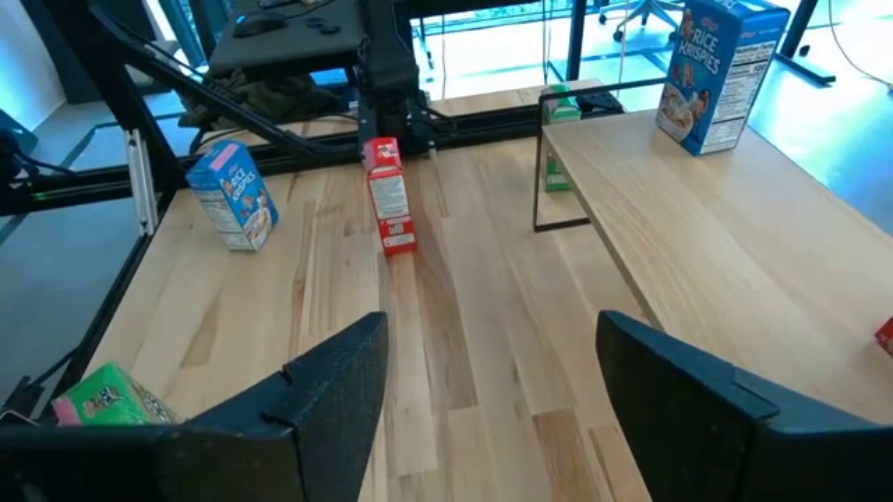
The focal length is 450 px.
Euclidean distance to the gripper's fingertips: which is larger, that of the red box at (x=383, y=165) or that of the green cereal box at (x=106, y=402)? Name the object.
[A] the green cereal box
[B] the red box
B
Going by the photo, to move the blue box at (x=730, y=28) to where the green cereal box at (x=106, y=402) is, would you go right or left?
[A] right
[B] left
B
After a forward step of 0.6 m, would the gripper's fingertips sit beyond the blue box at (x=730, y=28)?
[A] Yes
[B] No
A
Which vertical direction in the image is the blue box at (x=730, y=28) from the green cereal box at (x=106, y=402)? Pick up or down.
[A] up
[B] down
A
